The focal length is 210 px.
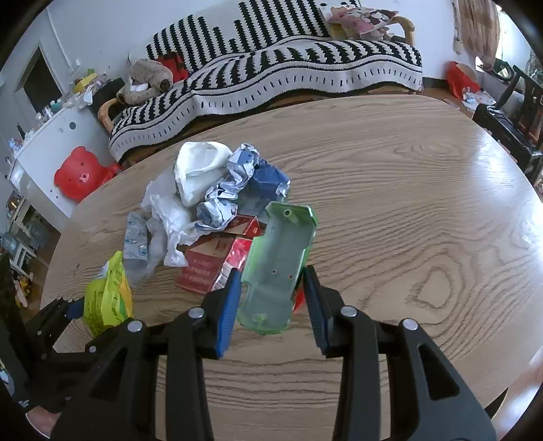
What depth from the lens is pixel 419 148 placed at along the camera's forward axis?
9.00 inches

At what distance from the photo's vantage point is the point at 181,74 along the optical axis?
0.910 metres

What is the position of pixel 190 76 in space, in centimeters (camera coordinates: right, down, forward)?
(-50.6, -90.8, 98.3)

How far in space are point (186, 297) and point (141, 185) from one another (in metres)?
0.290

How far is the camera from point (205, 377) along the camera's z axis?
141mm

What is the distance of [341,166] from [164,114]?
87.2 centimetres

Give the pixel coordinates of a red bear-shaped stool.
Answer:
[78, 173]

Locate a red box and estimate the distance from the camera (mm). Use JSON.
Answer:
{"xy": [207, 268], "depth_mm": 178}

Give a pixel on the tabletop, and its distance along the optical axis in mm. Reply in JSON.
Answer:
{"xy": [424, 204], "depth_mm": 182}

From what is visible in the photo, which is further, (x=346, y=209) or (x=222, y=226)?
(x=346, y=209)

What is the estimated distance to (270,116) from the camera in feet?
1.204

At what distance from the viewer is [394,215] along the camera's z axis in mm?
186

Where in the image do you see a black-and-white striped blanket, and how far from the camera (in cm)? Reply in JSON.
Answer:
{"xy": [272, 75], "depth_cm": 67.0}

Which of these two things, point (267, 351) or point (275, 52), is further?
point (275, 52)

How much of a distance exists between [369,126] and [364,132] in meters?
0.023

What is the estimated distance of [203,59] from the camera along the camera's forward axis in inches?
36.92

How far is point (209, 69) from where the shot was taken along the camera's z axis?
851mm

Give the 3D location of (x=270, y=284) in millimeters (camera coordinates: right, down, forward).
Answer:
(-1, 36, 117)

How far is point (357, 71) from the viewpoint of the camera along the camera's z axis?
625 mm

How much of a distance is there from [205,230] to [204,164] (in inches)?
2.50

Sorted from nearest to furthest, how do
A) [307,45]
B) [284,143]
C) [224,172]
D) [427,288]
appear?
1. [427,288]
2. [224,172]
3. [284,143]
4. [307,45]

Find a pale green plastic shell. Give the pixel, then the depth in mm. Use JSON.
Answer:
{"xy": [278, 258], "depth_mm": 121}
